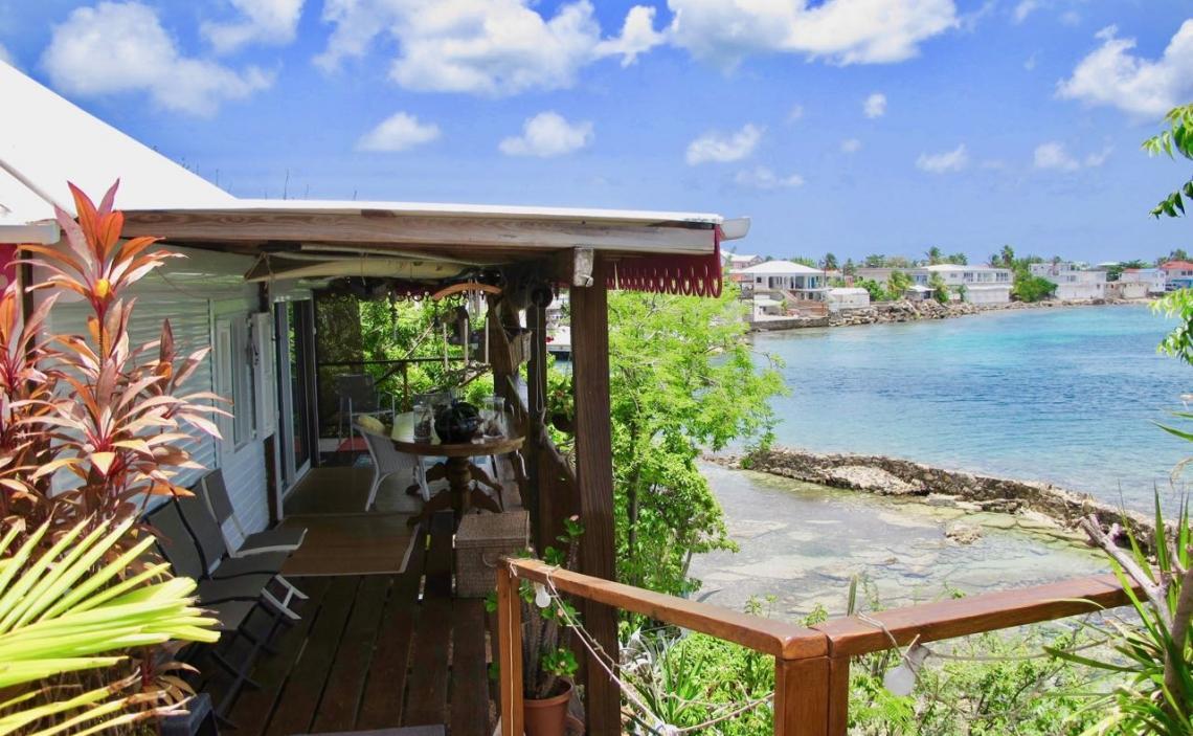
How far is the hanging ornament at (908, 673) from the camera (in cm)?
187.6
